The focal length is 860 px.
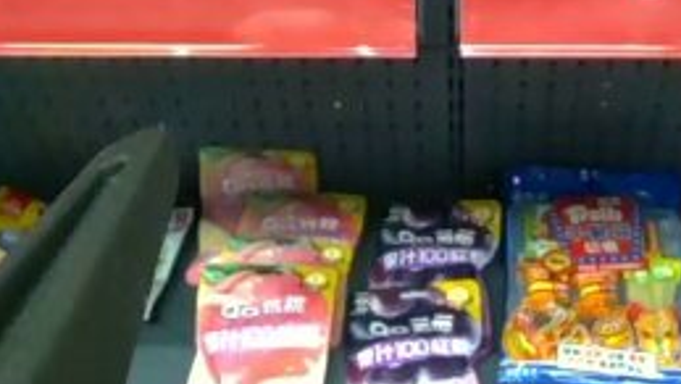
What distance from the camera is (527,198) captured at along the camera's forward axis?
0.750 meters

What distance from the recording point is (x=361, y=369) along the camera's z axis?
67.2cm

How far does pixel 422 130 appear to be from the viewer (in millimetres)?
778

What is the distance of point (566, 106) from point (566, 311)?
189 mm

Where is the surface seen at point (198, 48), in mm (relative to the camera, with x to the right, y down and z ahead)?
(-58, -60, 374)

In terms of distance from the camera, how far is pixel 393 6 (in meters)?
0.355

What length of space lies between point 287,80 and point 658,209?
0.347 m

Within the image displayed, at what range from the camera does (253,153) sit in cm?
81.9

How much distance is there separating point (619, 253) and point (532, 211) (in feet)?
0.277

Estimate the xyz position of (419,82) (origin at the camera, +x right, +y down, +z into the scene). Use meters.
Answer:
(0.071, -0.094, 0.742)

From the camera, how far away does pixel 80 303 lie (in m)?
0.096

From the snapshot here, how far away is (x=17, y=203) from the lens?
849 mm

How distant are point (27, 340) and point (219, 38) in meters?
0.293

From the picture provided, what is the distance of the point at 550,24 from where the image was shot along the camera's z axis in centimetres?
34.5

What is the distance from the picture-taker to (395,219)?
77.8 centimetres

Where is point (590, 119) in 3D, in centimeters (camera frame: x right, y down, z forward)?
(22.7, -6.4, 74.9)

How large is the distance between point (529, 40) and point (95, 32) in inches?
7.26
